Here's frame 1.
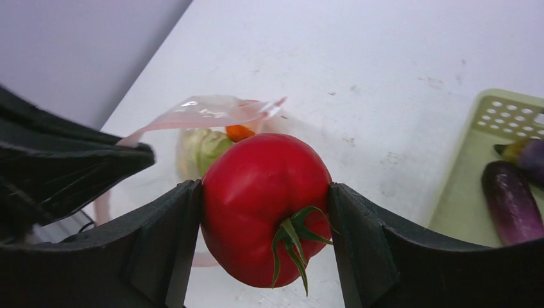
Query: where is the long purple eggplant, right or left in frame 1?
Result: right
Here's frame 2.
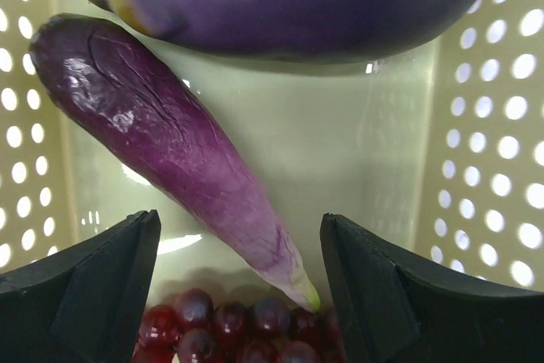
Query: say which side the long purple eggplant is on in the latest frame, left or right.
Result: left
